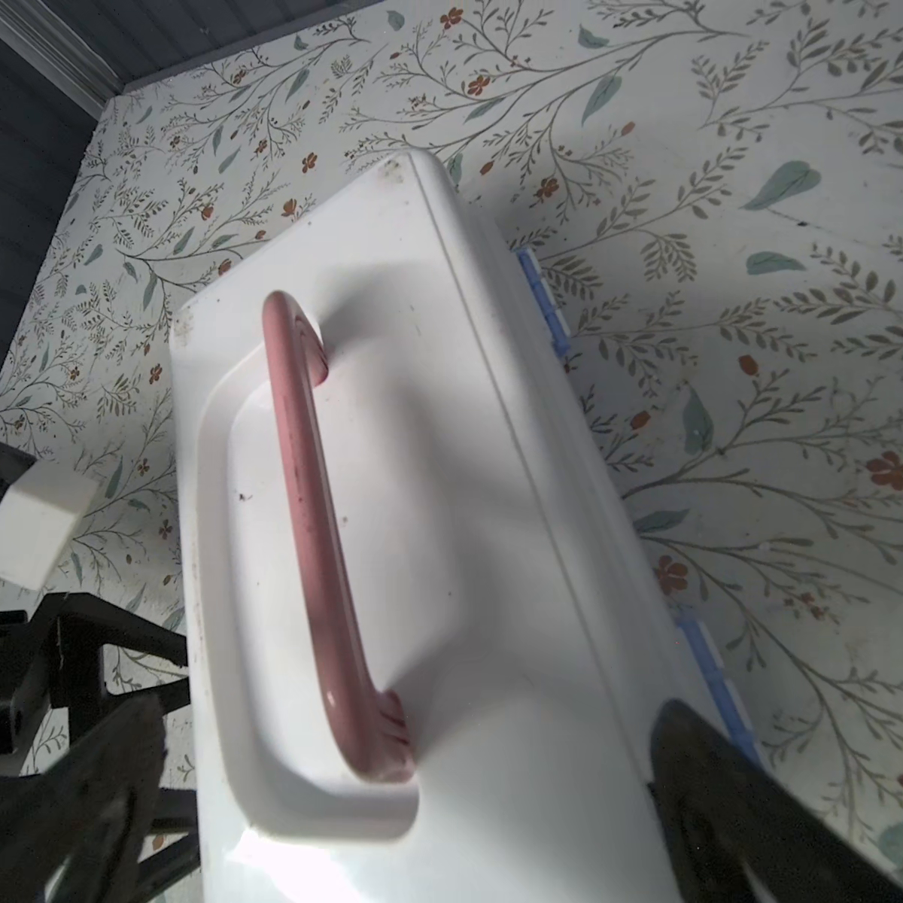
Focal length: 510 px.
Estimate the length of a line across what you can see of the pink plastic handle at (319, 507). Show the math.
Real size ≈ 11.6 cm
Edges: (273, 293), (380, 782)
Apparent size = √((380 − 273)² + (782 − 293)²) = 501 px
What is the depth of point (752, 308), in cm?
23.5
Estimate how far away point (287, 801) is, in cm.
14.3
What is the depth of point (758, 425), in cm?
22.1
